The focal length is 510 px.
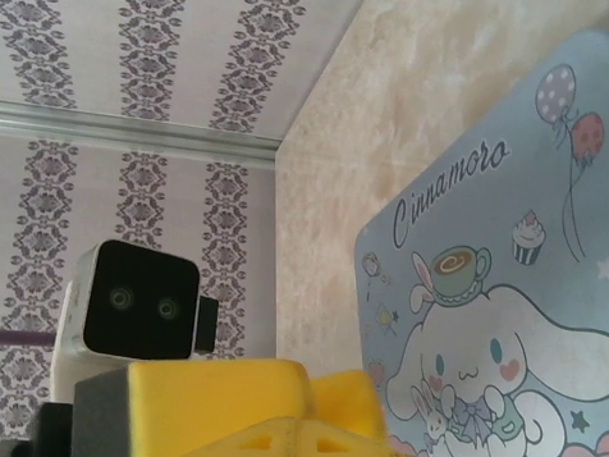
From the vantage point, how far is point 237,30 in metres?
0.611

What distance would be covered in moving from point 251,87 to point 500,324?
0.613 metres

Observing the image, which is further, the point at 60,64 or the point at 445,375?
the point at 60,64

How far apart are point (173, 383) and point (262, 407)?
19 millimetres

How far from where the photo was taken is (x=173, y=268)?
0.192 metres

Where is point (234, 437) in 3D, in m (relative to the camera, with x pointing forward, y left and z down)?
(0.080, 0.011, 0.034)

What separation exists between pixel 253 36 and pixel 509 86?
40.6 cm

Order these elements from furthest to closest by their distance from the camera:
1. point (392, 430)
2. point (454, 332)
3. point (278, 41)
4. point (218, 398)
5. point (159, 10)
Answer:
point (278, 41) > point (159, 10) > point (392, 430) > point (454, 332) > point (218, 398)

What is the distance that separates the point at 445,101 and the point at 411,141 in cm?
4.7

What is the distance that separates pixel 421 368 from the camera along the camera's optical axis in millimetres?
210

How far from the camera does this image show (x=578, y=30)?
0.246 metres

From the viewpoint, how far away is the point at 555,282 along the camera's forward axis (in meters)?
0.147

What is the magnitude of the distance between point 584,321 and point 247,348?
65.8 cm

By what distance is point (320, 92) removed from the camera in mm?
619

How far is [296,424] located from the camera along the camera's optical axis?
3.33 inches

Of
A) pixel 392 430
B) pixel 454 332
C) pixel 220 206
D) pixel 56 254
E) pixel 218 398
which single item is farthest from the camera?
pixel 220 206

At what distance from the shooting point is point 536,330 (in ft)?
0.498

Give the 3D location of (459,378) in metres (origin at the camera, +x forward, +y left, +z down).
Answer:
(0.185, -0.058, 0.056)

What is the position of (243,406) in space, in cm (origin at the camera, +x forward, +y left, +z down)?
(9.7, 1.2, 3.5)

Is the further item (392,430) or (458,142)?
(392,430)

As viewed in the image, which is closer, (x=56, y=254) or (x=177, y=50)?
(x=177, y=50)

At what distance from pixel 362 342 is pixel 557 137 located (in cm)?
15.1

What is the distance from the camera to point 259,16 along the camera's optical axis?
1.933 ft
